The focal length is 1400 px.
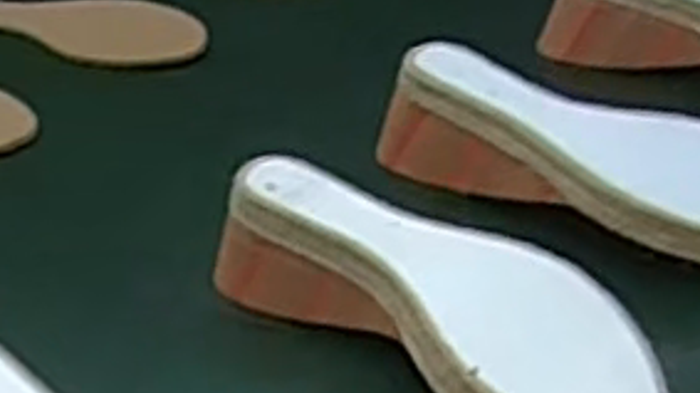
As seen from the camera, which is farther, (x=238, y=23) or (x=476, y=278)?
(x=238, y=23)

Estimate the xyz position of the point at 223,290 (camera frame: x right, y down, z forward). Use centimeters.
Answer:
(-6.2, 4.6, 69.6)

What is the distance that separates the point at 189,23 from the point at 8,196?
0.647 feet

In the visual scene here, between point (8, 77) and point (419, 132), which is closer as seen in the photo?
point (419, 132)

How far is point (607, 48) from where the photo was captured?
2.762 feet

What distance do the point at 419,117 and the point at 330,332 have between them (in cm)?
14.3

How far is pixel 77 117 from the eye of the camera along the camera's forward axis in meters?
0.87

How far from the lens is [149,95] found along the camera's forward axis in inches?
35.01

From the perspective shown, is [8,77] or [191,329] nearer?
[191,329]

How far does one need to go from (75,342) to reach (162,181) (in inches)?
5.53

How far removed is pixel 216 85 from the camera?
899 millimetres

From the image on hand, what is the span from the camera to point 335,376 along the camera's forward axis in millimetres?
659

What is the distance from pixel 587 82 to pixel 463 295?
11.75 inches

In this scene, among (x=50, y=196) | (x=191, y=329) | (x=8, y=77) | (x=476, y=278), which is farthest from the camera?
(x=8, y=77)

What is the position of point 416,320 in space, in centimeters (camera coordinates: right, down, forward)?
(2.9, 5.3, 60.1)

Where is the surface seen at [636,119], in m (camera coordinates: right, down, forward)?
(0.147, -0.039, 0.716)

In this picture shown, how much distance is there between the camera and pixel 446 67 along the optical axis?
74.1 centimetres

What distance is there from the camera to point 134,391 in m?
0.67

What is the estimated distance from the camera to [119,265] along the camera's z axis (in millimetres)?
752

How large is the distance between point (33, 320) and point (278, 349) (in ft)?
0.43

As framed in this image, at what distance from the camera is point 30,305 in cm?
72.7

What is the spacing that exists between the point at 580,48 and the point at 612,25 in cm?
2.6

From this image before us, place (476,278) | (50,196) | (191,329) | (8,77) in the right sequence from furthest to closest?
(8,77) > (50,196) > (191,329) > (476,278)
